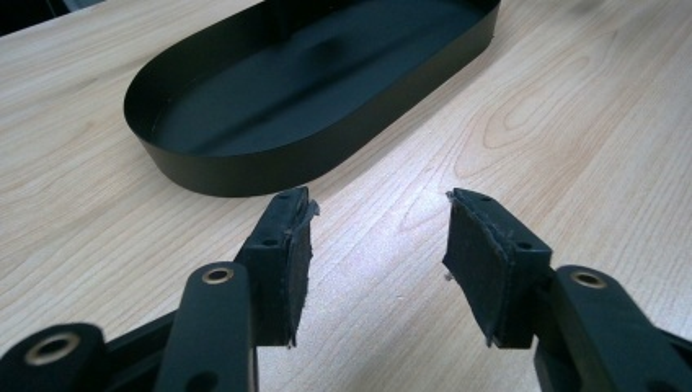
Q1. Is the surface at (358, 173) further back in the scene than the surface at (105, 113)?
A1. no

Q2. what is distance of the surface at (186, 23) to the camera
Answer in mm. Reply in plain English.
A2. That's 345 mm.

Q3. The surface at (469, 368): more than 100 mm from the lens or not?
A3. yes

Q4. How much distance separates the camera from the surface at (248, 175), in mm? Reply in plain English.
A4. 179 mm, roughly.

Q5. Distance between the surface at (186, 23) and the surface at (18, 232) please
Answer in mm. Reply in plain English.
A5. It comes to 247 mm.

